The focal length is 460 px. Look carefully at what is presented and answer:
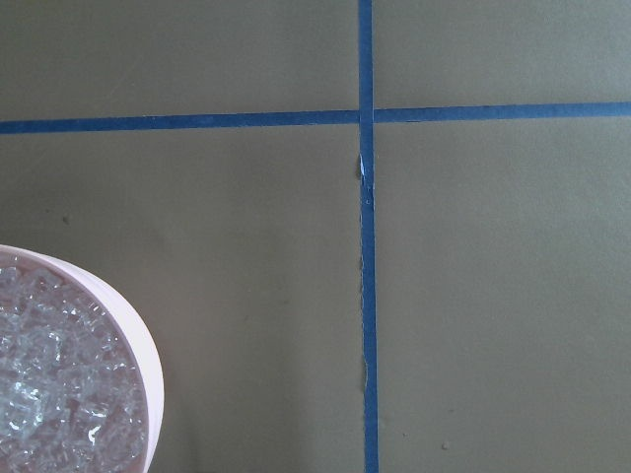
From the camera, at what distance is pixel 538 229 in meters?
0.34

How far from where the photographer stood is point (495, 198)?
342 mm

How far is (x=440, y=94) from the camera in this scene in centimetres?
34.3

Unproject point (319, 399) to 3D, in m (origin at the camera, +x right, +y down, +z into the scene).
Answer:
(0.002, 0.125, 0.347)

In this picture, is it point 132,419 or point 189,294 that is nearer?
point 132,419

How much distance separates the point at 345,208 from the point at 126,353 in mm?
186

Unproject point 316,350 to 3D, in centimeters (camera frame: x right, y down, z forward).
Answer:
(0.0, 8.8, 34.7)

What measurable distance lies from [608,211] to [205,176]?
0.30m

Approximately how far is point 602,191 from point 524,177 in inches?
2.32

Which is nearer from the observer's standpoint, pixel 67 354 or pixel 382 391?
pixel 67 354

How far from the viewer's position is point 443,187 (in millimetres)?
343

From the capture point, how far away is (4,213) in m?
0.36

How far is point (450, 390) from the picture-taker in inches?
13.51

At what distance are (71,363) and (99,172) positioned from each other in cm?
14.3

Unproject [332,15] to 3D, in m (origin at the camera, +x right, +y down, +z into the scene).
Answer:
(0.012, -0.167, 0.346)

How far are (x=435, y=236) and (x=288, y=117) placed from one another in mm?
144

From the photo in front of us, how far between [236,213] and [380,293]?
0.412 ft

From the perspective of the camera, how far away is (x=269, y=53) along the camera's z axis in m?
0.35

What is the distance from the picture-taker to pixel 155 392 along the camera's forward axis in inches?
10.80

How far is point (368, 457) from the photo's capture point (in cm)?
34.6

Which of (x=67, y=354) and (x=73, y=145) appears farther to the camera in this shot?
(x=73, y=145)
